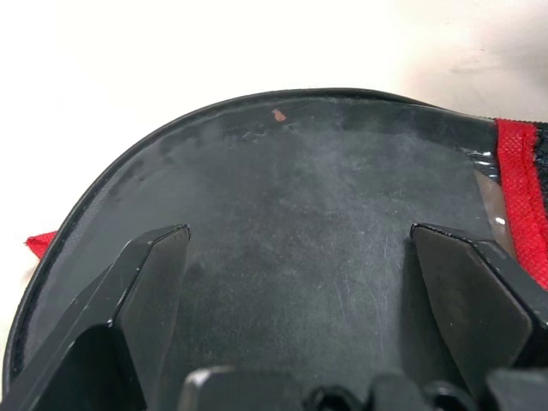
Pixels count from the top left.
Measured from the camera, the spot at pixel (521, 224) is 100 mm away.
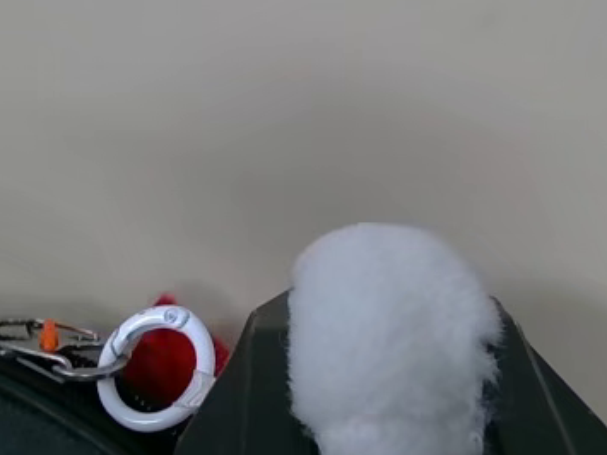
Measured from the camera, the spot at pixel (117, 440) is 112 mm away.
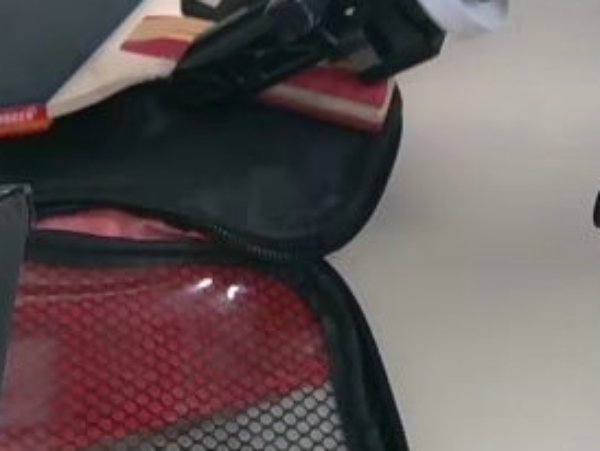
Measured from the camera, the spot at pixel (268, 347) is 245 mm away.
